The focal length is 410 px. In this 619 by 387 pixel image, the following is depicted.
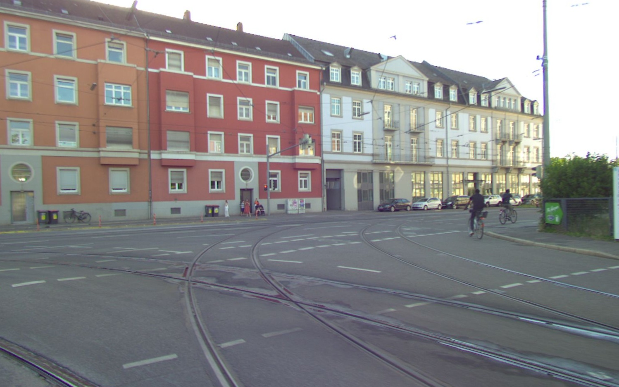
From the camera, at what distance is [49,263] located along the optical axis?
389 inches

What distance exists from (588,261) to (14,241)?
1905cm

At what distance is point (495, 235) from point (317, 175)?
2981cm

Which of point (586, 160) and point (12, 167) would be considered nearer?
point (586, 160)

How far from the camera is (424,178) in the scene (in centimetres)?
5317

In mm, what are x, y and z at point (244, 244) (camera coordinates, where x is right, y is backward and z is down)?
(-2074, -12889, 1550)

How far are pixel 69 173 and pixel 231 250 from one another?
25698 mm

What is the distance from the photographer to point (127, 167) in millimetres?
33031

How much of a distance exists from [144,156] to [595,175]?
30.5m

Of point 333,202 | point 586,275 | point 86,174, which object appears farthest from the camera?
point 333,202

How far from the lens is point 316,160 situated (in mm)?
42925

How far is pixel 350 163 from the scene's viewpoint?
1826 inches

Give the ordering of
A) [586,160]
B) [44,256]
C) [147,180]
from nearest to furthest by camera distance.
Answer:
1. [44,256]
2. [586,160]
3. [147,180]

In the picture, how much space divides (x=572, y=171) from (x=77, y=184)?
31.6 m

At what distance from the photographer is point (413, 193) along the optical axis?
2055 inches

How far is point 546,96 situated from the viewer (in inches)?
755

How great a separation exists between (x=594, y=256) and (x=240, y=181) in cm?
3202

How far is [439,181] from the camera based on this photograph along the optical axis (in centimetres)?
5490

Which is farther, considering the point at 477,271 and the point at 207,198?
the point at 207,198

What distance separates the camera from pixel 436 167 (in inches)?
2143

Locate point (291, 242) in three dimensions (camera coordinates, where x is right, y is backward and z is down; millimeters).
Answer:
(-565, -12767, 1485)

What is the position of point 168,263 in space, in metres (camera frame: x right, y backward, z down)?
(-3.25, -9.28, 1.56)
